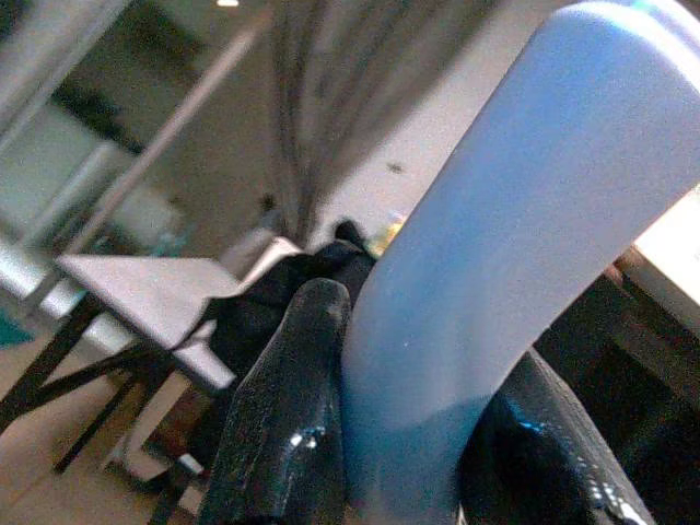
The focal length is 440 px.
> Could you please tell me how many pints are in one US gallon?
Eight pints
> Looking at this photo, what's the depth of the spot at pixel x=514, y=252? Report lengths in mm. Number only.
56
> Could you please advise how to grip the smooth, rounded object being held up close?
Firmly but gently, without crushing it
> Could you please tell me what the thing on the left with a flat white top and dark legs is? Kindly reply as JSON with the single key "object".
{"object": "table"}
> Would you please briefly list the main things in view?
Blue object, black gripper fingers, white table, black cloth, curtain
